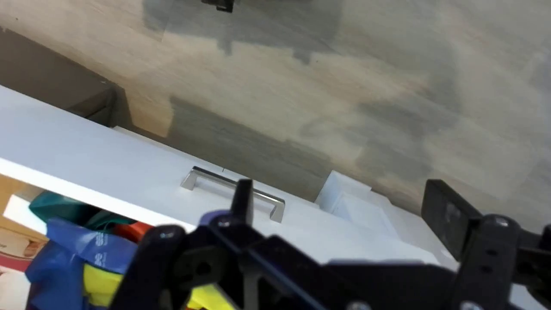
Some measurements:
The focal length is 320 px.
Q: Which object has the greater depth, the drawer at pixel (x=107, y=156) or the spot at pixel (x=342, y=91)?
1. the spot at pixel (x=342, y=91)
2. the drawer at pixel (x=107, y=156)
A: 1
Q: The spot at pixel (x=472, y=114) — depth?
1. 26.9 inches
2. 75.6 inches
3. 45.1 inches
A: 3
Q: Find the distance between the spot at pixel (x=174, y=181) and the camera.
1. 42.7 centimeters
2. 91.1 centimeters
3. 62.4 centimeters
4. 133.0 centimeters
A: 1
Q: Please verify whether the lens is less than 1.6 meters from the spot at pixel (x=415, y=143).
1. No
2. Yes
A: 2
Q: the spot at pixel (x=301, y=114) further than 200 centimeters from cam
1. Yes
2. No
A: 2
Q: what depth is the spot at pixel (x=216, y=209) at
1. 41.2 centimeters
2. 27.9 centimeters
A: 1
